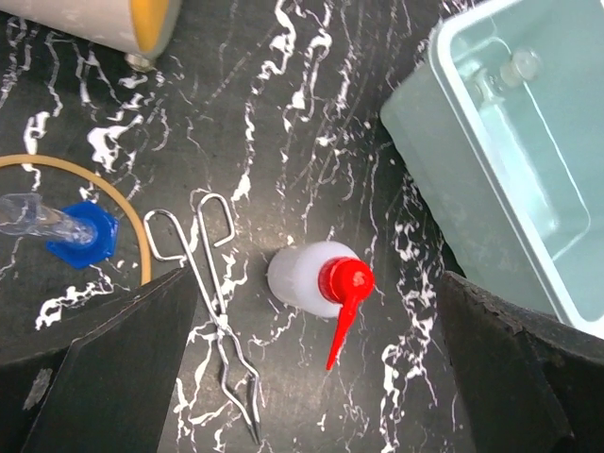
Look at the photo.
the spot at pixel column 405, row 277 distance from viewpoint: 17.4 inches.
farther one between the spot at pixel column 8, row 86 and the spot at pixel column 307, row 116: The spot at pixel column 307, row 116.
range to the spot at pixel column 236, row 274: 15.3 inches.
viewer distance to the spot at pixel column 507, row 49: 18.1 inches.
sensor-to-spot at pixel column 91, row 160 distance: 14.2 inches.
